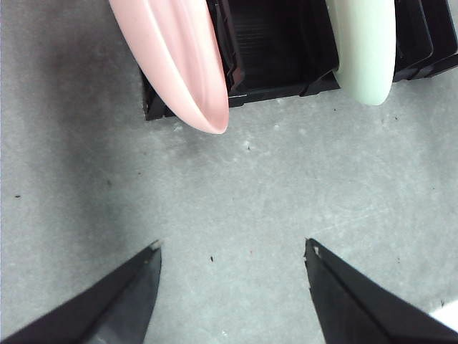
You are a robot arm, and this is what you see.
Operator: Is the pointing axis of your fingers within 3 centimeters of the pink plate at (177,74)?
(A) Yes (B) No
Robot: B
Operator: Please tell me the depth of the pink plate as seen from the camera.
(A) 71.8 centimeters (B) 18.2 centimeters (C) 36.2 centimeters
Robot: B
